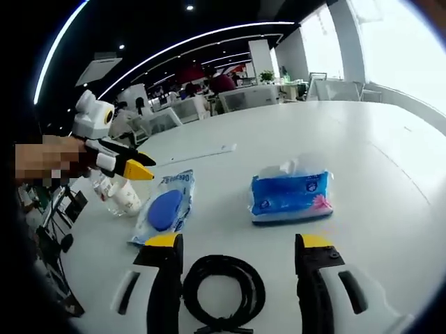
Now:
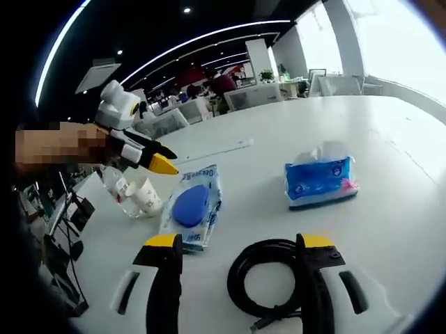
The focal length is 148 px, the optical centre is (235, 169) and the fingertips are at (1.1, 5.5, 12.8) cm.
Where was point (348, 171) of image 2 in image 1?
[325, 187]
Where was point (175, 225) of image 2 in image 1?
[149, 227]
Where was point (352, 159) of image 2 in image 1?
[330, 174]
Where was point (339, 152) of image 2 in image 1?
[317, 166]
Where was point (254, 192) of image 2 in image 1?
[224, 201]
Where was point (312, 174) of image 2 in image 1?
[282, 189]
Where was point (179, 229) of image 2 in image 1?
[152, 231]
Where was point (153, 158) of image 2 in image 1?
[127, 164]
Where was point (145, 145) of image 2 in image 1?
[120, 152]
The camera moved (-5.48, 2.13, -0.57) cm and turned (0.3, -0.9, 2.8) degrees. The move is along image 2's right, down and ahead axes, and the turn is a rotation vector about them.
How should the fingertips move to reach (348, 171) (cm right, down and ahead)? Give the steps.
Same point in image 1: (325, 187)
Lens distortion: too large to triangulate
Depth by eye ≈ 21.0 cm
Right of the camera ≈ 20.6 cm
Down from the camera ≈ 0.4 cm
From the fingertips = (right, down, depth) − fingertips = (20.6, 0.4, 21.0) − (1.1, 5.5, 12.8) = (19.5, -5.1, 8.2) cm
Would closing now pinch that exact spot? no
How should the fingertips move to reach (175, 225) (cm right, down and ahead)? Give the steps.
Same point in image 1: (149, 227)
Lens distortion: too large to triangulate
Depth by eye ≈ 26.9 cm
Right of the camera ≈ -12.2 cm
Down from the camera ≈ 11.6 cm
From the fingertips = (right, down, depth) − fingertips = (-12.2, 11.6, 26.9) − (1.1, 5.5, 12.8) = (-13.3, 6.1, 14.1) cm
Would closing now pinch that exact spot? no
